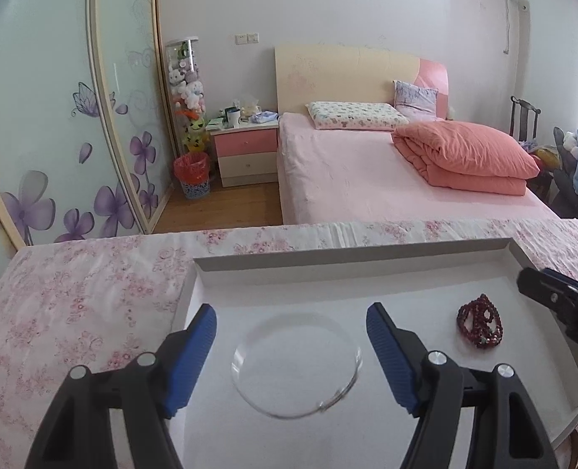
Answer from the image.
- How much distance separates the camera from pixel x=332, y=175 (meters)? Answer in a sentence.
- In this image, the depth of pixel x=332, y=175 is roughly 1.038 meters.
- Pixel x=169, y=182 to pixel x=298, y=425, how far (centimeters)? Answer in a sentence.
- A string stretched from pixel x=169, y=182 to pixel x=298, y=425 would measure 205.3 centimeters.
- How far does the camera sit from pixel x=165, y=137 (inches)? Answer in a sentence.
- From where the picture was taken, pixel x=165, y=137 is about 69.7 inches away.
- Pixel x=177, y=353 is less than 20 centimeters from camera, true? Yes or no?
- yes
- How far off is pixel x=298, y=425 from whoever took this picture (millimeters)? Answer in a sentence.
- The camera sees pixel x=298, y=425 at a depth of 125 millimeters.
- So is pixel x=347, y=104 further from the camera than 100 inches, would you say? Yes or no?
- no
